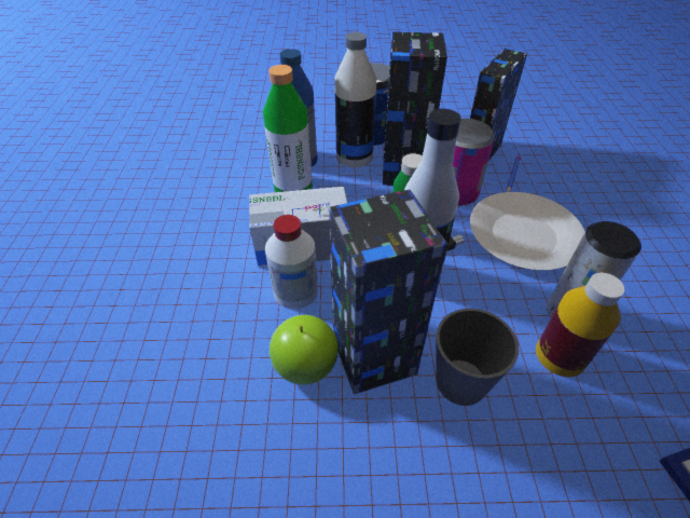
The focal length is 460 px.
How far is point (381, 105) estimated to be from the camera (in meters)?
0.747

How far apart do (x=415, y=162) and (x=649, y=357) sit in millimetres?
351

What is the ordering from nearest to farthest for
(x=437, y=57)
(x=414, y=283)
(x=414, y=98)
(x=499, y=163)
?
(x=414, y=283) → (x=437, y=57) → (x=414, y=98) → (x=499, y=163)

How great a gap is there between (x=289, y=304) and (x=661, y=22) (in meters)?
1.268

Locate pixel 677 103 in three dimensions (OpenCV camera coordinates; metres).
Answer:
(0.657, -0.308, 0.903)

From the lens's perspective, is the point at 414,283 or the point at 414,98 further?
the point at 414,98

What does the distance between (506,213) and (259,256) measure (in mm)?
367

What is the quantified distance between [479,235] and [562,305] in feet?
0.630

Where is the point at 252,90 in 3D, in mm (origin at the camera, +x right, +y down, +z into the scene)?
(-191, -349, 947)

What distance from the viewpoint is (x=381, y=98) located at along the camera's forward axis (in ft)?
2.422

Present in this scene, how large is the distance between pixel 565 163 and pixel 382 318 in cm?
54.5

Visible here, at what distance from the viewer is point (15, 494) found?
426mm

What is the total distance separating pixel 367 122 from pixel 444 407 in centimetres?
43.8

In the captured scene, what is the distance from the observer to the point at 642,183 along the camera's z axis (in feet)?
2.403

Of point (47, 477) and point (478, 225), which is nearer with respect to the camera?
point (47, 477)

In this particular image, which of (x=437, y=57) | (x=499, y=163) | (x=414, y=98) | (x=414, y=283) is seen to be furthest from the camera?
(x=499, y=163)

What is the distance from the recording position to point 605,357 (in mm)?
521

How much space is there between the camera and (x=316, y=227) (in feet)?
1.888

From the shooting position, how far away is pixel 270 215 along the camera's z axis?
57.5cm

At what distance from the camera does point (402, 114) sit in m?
0.640

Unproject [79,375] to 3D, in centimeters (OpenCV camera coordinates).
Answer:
(-29.6, 12.9, 50.9)

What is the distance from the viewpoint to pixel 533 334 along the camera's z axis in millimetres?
543
